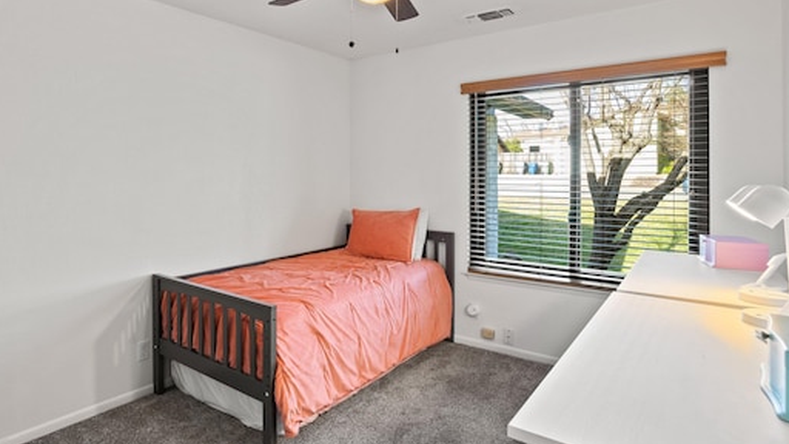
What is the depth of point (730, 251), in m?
2.334
